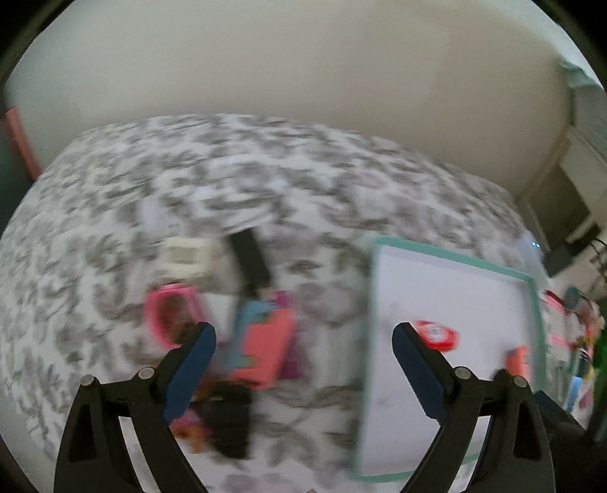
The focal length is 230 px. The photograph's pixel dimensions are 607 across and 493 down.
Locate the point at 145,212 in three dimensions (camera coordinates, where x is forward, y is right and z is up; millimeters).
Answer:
(256, -210, 65)

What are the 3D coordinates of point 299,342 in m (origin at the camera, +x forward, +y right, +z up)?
(0.200, -0.003, -0.073)

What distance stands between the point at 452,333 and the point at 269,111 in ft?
1.621

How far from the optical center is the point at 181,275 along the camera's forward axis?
0.198 metres

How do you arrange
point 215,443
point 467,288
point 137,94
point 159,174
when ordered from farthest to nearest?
point 137,94
point 159,174
point 467,288
point 215,443

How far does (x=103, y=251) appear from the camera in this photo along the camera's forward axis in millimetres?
221

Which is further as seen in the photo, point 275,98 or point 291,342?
point 275,98

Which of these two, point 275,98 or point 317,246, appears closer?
point 317,246

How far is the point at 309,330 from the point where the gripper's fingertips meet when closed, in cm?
8.2

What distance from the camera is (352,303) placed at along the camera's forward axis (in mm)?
224

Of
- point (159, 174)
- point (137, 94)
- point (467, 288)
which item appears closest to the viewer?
point (467, 288)

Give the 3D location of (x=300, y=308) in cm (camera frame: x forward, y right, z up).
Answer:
(21.7, -0.2, -4.5)

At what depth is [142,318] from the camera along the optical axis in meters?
0.192

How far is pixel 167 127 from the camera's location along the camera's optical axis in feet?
1.225

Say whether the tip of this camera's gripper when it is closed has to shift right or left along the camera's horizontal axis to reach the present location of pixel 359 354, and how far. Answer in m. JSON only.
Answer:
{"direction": "right", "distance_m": 0.053}

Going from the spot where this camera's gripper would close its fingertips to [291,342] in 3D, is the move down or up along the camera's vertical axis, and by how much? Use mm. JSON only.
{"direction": "down", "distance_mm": 35}

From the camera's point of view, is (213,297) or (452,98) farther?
(452,98)

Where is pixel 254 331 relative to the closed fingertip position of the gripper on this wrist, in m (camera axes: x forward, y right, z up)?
(0.041, -0.037, -0.020)

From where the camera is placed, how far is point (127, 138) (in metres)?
0.360

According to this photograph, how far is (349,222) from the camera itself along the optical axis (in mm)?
271

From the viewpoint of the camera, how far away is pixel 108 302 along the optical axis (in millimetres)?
192

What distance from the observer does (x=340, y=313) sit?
0.218 meters

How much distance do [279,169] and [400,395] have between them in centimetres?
30.5

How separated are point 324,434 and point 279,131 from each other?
438mm

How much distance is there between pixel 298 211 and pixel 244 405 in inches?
8.39

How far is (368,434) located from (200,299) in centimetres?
19.1

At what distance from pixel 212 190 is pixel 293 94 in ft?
0.899
